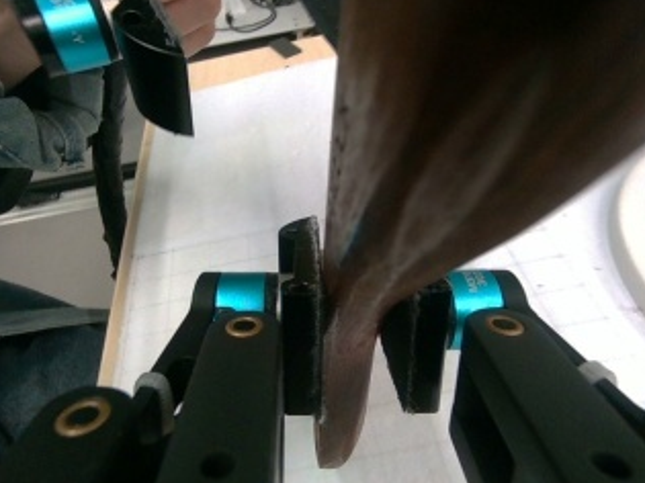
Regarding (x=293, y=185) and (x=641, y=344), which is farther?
(x=293, y=185)

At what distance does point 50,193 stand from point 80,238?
279 millimetres

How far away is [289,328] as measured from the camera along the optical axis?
76 millimetres

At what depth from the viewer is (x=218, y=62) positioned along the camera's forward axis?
0.476m

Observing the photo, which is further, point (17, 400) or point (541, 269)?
point (17, 400)

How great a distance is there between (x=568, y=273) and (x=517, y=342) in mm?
193

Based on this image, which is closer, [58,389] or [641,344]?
[641,344]

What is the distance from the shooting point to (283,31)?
5.781 feet

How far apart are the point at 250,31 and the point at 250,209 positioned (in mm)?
1738

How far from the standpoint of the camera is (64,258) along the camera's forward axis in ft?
3.937

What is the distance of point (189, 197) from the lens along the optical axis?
30.4 centimetres

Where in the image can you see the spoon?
(482, 117)

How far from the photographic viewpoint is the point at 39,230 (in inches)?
50.71

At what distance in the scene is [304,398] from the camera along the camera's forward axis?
8.1cm

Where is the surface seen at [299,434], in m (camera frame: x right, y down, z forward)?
(-0.010, 0.083, 0.191)

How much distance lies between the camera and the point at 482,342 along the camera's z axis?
64 millimetres

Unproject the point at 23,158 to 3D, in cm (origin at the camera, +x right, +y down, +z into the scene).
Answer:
(-15.6, -4.3, 22.4)

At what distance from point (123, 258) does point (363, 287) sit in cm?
22.9
